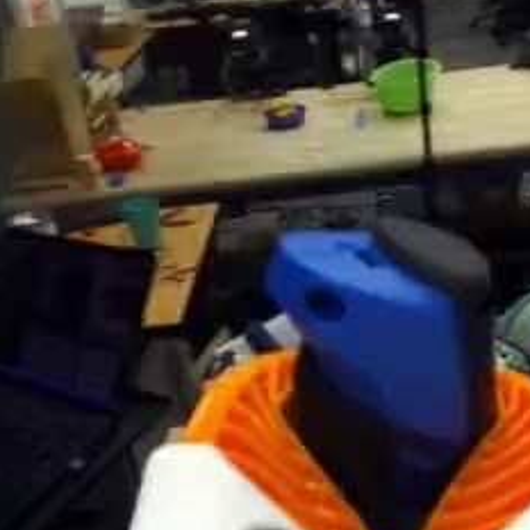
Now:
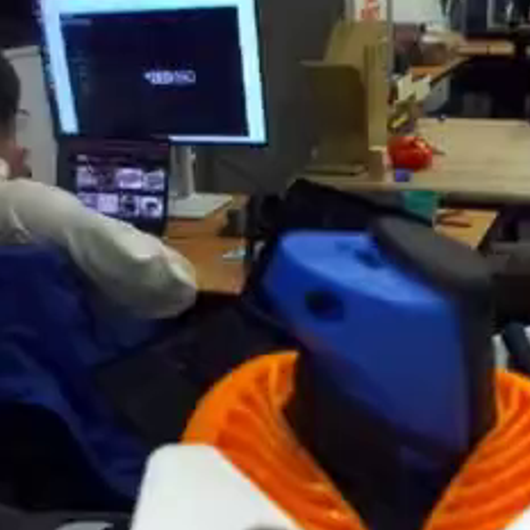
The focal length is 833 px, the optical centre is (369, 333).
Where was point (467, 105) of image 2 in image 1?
[164, 78]
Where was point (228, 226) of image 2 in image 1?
out of view
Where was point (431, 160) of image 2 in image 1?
[140, 157]
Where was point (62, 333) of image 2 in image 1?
out of view
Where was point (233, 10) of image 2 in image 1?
out of view
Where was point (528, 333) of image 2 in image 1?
[268, 329]
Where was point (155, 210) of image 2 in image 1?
out of view
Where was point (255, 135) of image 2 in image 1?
out of view
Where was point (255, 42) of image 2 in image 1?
out of view
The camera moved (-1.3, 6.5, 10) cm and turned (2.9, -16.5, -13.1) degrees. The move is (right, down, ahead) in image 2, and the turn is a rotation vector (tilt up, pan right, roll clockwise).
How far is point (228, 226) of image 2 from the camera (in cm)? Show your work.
Same point in image 1: out of view, so can't triangulate
Depth by eye ~ 192.1 cm
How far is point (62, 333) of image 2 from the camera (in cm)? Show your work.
Same point in image 1: out of view, so can't triangulate
Depth by eye ~ 145.5 cm
